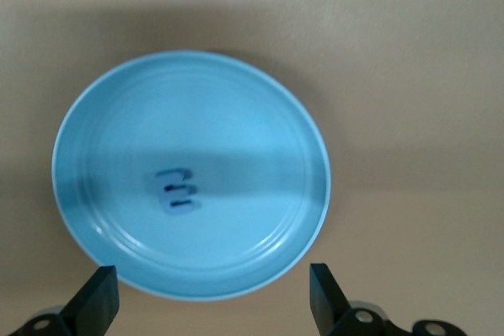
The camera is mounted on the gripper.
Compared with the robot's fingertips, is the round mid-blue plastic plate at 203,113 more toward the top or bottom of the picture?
top

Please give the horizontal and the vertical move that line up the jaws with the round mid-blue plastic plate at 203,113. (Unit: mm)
left: 11 mm and up: 78 mm

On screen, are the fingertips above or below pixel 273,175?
below

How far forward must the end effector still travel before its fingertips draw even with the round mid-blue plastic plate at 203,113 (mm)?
~77 mm

